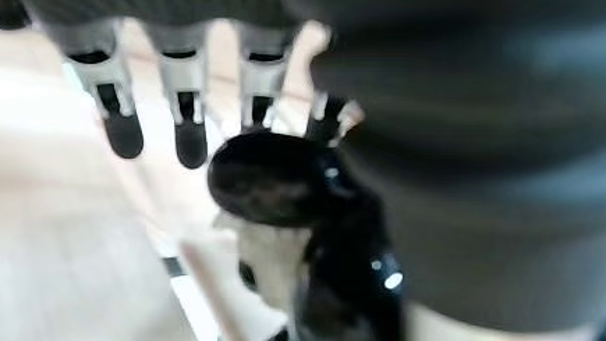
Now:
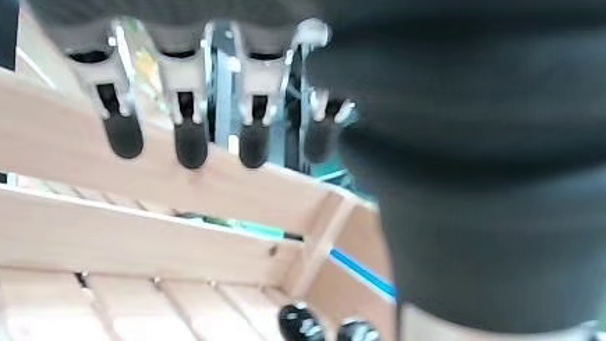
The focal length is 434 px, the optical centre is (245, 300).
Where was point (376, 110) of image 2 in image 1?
on the gripper
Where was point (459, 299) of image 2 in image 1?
on the gripper
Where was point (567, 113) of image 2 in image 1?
on the gripper
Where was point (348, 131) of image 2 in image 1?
on the gripper
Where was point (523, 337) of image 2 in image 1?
on the gripper
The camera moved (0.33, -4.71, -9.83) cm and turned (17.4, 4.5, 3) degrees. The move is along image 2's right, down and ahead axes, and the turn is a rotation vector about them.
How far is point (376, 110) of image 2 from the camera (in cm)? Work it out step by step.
Match in image 1: it moves with the camera, so can't triangulate
Estimated depth: about 5.8 cm
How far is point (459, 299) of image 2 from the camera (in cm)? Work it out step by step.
Match in image 1: it moves with the camera, so can't triangulate
Estimated depth: about 6.7 cm
